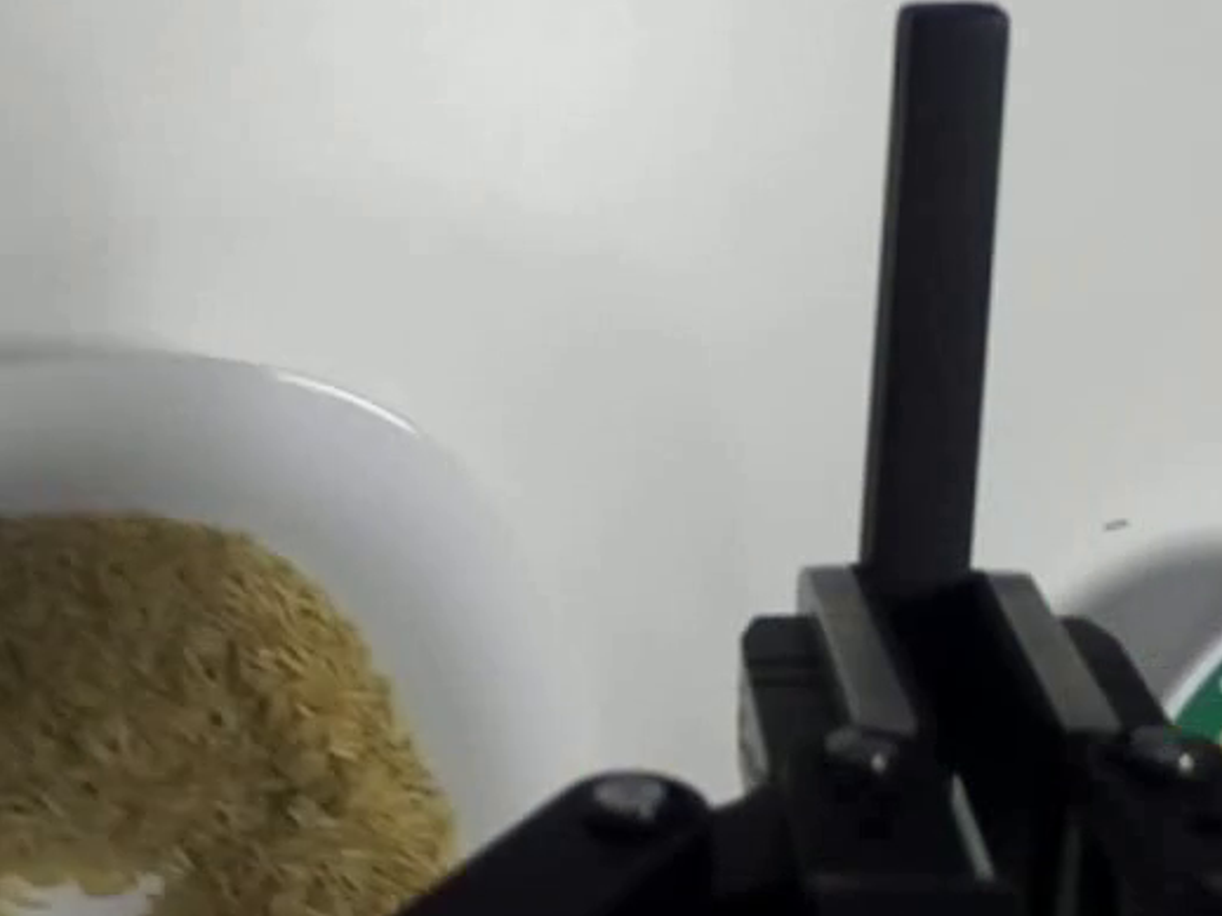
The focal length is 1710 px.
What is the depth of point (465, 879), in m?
0.11
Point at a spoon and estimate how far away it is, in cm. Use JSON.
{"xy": [938, 288], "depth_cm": 16.0}
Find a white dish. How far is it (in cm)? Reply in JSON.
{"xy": [189, 429], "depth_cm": 32.3}
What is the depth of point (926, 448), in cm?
16.4
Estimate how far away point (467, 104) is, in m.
0.34
